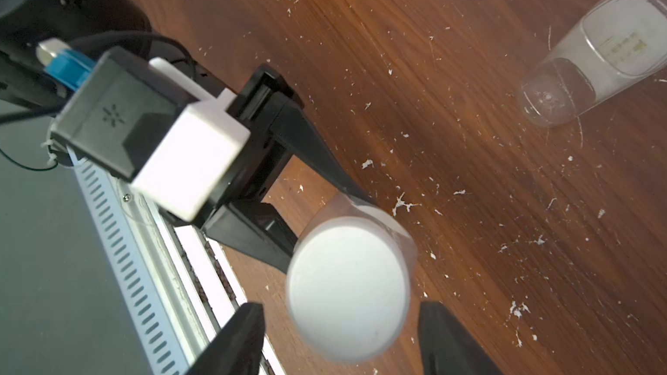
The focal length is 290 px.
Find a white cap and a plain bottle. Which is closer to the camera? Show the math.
White cap: at (347, 284), depth ~ 8.6 cm
Plain bottle: at (662, 11), depth ~ 17.9 cm
Depths: 8.6 < 17.9
Closer to the camera: white cap
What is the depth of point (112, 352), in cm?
32.9
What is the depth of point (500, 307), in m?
0.297
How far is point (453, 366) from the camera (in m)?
0.070
